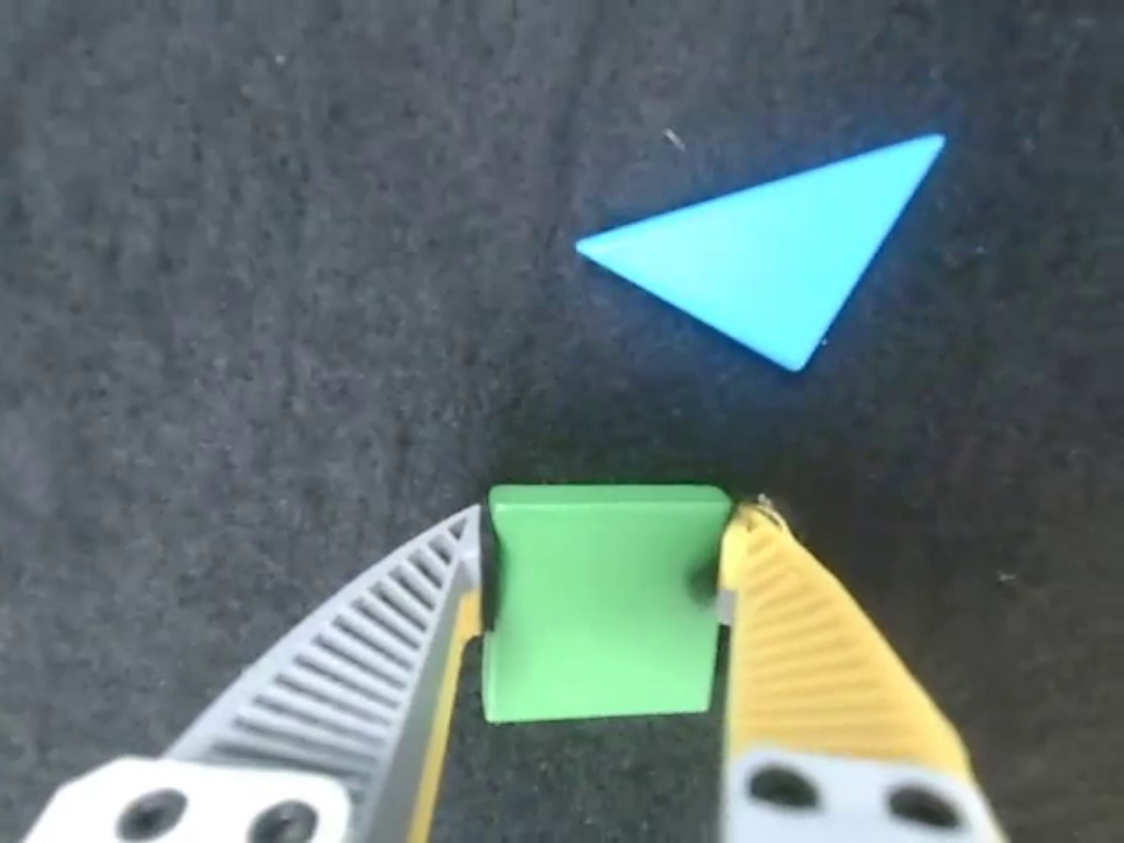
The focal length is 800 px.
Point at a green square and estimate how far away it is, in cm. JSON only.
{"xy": [606, 627], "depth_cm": 11.8}
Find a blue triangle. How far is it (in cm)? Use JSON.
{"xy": [763, 262], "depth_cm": 10.5}
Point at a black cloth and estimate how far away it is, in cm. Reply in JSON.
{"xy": [302, 311], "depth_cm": 11.1}
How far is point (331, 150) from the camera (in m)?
0.10
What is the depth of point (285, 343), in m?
0.11
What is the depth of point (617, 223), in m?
0.11
